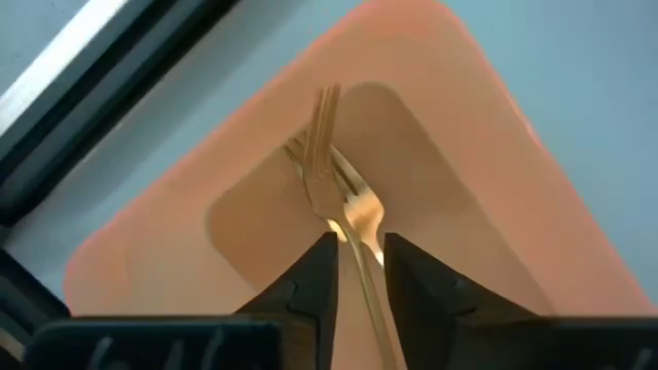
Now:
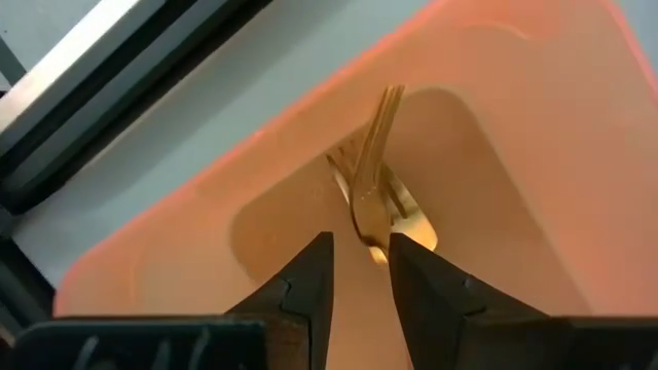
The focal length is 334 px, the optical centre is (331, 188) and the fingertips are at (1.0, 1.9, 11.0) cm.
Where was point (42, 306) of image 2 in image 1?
[43, 309]
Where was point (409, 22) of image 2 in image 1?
[341, 25]
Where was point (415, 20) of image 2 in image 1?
[346, 23]
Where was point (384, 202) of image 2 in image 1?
[337, 184]
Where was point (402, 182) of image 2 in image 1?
[349, 162]
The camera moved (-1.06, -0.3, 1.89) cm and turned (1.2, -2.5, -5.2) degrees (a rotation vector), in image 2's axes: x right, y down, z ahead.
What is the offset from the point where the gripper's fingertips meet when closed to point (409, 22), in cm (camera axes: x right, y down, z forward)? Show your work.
Same point in image 1: (341, 25)
Lens distortion: small
Without the rotation = (341, 25) rotated by (-1.2, 2.5, 5.2) degrees = (370, 35)
Disparity in x = 370 - 409 = -39 px
Pixels from centre = 370 - 331 = 39 px
Depth = (focal length · move right - pixels from centre · move ahead) / disparity = (334 · (-1.06) - 39 · 1.89) / (-39) = (-354.04 - 73.71) / (-39) = -427.75 / (-39) = 11.0 cm
Right of the camera = (x - centre x) · depth / focal length = (409 - 331) · 11.0 / 334 = 2.6 cm
Down from the camera = (y - centre y) · depth / focal length = (22 - 188) · 11.0 / 334 = -5.5 cm
Offset = (right, down, depth) - fingertips = (2.6, -5.5, 11.0) - (1.0, 1.9, 11.0) = (1.6, -7.4, 0.0) cm
Would the fingertips close on that exact spot? no
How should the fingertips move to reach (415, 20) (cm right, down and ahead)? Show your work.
Same point in image 1: (346, 23)
Lens distortion: small
Without the rotation = (346, 23) rotated by (-1.2, 2.5, 5.2) degrees = (375, 34)
Disparity in x = 375 - 415 = -40 px
Pixels from centre = 375 - 331 = 44 px
Depth = (focal length · move right - pixels from centre · move ahead) / disparity = (334 · (-1.06) - 44 · 1.89) / (-40) = (-354.04 - 83.16) / (-40) = -437.2 / (-40) = 10.9 cm
Right of the camera = (x - centre x) · depth / focal length = (415 - 331) · 10.9 / 334 = 2.7 cm
Down from the camera = (y - centre y) · depth / focal length = (20 - 188) · 10.9 / 334 = -5.5 cm
Offset = (right, down, depth) - fingertips = (2.7, -5.5, 10.9) - (1.0, 1.9, 11.0) = (1.7, -7.4, -0.1) cm
Would the fingertips close on that exact spot? no
